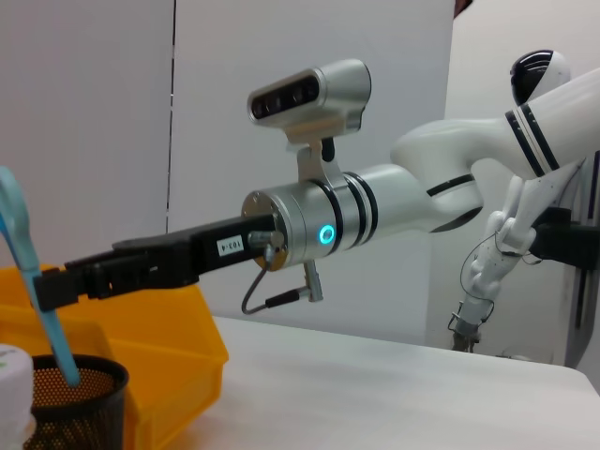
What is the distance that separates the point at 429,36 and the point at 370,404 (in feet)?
1.578

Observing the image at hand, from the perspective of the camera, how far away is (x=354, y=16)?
2.549ft

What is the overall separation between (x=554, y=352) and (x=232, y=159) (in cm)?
160.6

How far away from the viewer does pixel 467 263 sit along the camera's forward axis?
6.688 ft

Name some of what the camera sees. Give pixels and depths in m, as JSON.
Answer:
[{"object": "yellow bin", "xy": [159, 356], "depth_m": 0.515}, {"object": "holder", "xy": [70, 404], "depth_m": 0.295}]

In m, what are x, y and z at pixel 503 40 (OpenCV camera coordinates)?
(0.848, -0.754, 2.328)

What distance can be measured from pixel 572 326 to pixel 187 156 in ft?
4.927

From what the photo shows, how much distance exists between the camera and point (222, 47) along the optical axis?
0.822 m

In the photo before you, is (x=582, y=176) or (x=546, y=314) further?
(x=546, y=314)

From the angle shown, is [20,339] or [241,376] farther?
[241,376]

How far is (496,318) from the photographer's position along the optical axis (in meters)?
2.473

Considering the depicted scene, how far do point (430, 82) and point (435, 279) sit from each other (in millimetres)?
1842

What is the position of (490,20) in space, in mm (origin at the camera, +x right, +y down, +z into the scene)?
(796, -839, 2333)

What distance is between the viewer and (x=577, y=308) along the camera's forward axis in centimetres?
183.2

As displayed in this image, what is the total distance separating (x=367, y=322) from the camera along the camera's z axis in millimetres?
824

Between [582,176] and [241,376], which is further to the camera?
[582,176]

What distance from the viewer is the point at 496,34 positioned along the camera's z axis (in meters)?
2.332

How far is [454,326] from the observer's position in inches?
80.16
